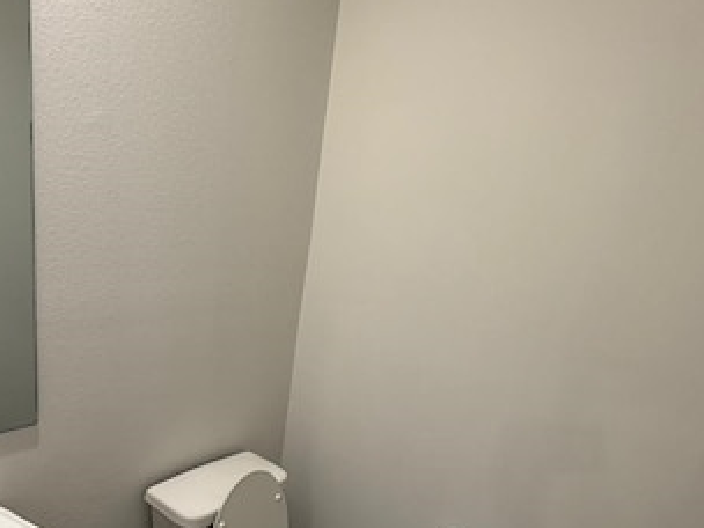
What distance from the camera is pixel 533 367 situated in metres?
1.44

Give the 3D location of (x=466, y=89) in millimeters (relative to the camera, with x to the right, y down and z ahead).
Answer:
(255, -398, 1542)

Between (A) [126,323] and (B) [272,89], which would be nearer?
(A) [126,323]

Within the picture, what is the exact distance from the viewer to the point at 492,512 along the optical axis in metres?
1.48

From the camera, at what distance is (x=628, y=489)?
4.34 ft

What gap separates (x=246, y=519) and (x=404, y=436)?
52cm

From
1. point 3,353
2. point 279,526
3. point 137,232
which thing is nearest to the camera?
point 3,353

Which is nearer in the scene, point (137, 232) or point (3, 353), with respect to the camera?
point (3, 353)

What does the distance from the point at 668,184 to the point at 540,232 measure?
0.25 m

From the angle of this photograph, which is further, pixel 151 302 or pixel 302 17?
pixel 302 17

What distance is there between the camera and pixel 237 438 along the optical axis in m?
1.68

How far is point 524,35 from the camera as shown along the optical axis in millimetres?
1469

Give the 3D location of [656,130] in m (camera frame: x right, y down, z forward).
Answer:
(0.60, -0.24, 1.33)

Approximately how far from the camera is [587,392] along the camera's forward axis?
1.38 meters

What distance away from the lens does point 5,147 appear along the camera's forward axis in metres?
1.07

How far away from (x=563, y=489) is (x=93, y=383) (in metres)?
1.18

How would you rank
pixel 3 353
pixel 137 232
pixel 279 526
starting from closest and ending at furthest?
pixel 3 353, pixel 137 232, pixel 279 526

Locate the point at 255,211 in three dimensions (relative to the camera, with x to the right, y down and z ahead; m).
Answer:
(-0.28, -0.13, 1.60)

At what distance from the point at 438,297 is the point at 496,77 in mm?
530

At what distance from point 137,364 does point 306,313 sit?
63 cm

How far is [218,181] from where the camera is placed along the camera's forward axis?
1.48 m

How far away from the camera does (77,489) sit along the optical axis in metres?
1.24

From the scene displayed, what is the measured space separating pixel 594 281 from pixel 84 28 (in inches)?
47.6
